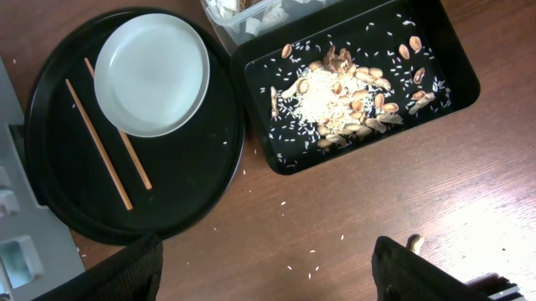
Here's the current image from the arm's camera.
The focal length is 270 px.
From where the fingers are now, what move reaches the plate near (153, 66)? Give all three directions. Answer in cm. Round it.
Answer:
left by 18 centimetres / up by 1 centimetre / forward by 37 centimetres
How should I move, left or right, to get my gripper in line with the chopstick near (105, 157)?
Answer:
left
Along the direction of approach, how far does the chopstick near (105, 157) lie ahead of the tips (cm)? Round it.
Answer:
about 31 centimetres
